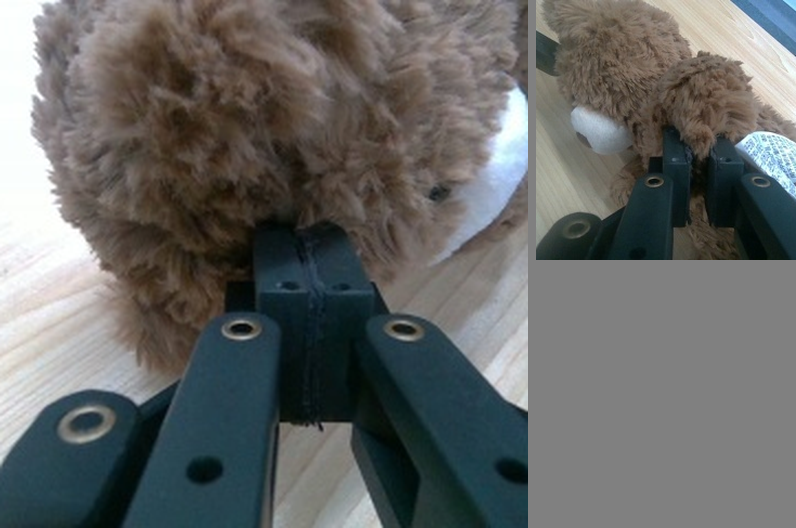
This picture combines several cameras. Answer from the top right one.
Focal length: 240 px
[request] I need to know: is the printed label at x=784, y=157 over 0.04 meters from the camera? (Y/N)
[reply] Y.
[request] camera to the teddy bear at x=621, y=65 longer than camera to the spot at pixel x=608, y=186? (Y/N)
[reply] N.
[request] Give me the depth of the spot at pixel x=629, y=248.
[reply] 0.048 meters.
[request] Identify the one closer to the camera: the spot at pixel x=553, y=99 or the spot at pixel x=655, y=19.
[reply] The spot at pixel x=655, y=19.
